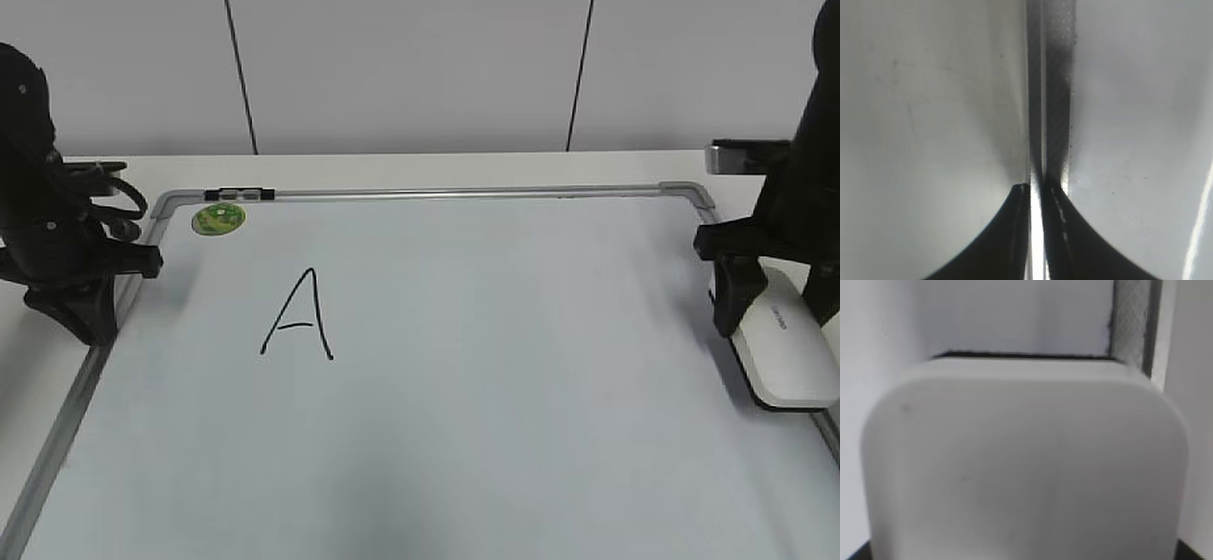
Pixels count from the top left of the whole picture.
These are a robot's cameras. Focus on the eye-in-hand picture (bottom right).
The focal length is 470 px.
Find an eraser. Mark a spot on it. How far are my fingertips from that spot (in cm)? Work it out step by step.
Where the fingertips would meet: at (1020, 557), depth ≈ 12.1 cm
Eraser: at (1023, 505), depth ≈ 8.9 cm
Ahead = object depth − fingertip depth = 8.9 − 12.1 = -3.2 cm
Right of the fingertips ≈ 0.1 cm
Down from the fingertips ≈ -1.7 cm
Total distance = √(ahead² + right² + down²) = √((-3.2)² + 0.1² + (-1.7)²) = 3.6 cm
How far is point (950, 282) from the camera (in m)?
0.151
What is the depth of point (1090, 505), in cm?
8.9
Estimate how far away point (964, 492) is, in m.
0.089
